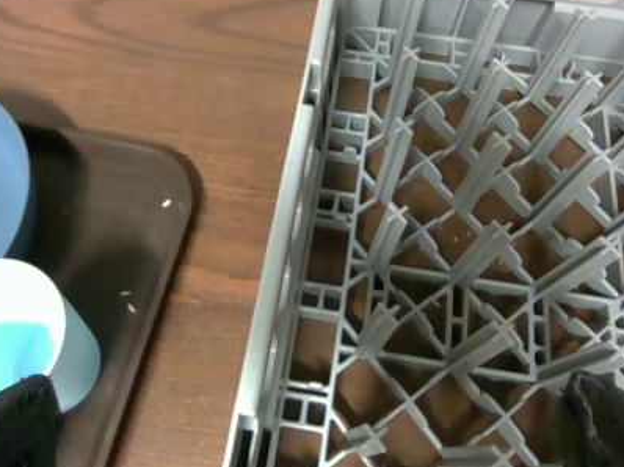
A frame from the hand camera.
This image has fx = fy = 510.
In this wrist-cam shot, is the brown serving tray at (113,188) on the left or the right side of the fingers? left
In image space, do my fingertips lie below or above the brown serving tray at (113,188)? below
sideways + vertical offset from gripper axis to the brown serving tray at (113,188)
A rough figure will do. 13 cm left, 5 cm down
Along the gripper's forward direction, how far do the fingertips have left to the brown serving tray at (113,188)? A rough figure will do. 27 cm
